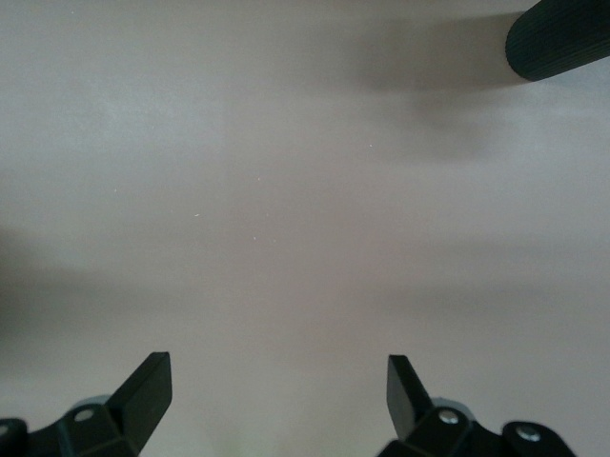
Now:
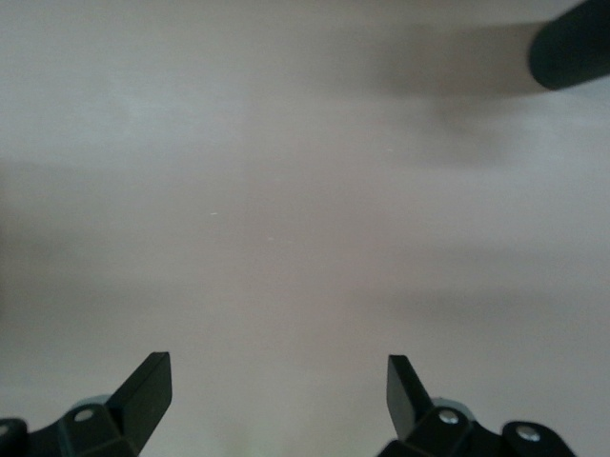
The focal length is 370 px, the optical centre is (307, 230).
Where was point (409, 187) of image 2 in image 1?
[392, 182]
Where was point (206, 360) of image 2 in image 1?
[195, 363]
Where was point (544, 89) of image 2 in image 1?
[522, 80]
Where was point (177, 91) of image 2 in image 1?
[156, 94]
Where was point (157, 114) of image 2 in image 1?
[136, 117]
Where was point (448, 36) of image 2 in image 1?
[425, 30]
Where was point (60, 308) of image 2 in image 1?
[46, 317]
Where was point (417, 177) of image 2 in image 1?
[400, 172]
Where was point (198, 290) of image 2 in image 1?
[185, 293]
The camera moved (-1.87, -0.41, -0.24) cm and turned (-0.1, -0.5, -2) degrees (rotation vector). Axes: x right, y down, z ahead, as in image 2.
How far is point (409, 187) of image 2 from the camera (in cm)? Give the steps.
Same point in image 1: (392, 182)
Lens distortion: small
With the camera's turn undone = (392, 182) rotated by (0.1, 0.5, 2) degrees = (397, 184)
Disparity in x = 397 - 409 = -12 px
Pixels from centre = 397 - 307 = 90 px
Depth = (focal length · move right - pixels from centre · move ahead) / disparity = (370 · (-1.87) - 90 · (-0.24)) / (-12) = (-691.9 - (-21.6)) / (-12) = -670.3 / (-12) = 55.9 cm
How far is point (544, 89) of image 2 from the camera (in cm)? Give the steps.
Same point in image 1: (522, 80)
Lens distortion: small
With the camera's turn undone = (522, 80) rotated by (0.1, 0.5, 2) degrees = (532, 86)
Disparity in x = 532 - 544 = -12 px
Pixels from centre = 532 - 307 = 225 px
Depth = (focal length · move right - pixels from centre · move ahead) / disparity = (370 · (-1.87) - 225 · (-0.24)) / (-12) = (-691.9 - (-54)) / (-12) = -637.9 / (-12) = 53.2 cm
